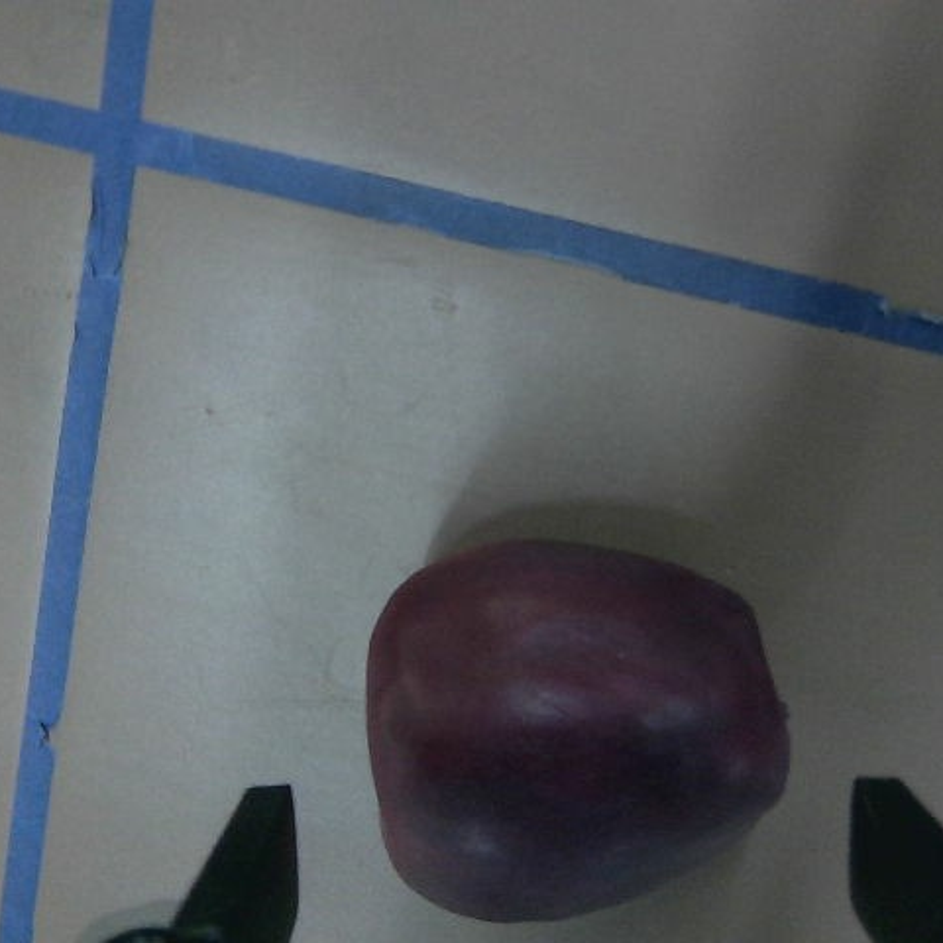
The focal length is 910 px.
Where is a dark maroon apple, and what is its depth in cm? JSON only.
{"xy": [576, 712], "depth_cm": 17.1}
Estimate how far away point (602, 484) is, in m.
0.211
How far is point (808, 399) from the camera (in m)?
0.202
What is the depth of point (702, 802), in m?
0.175
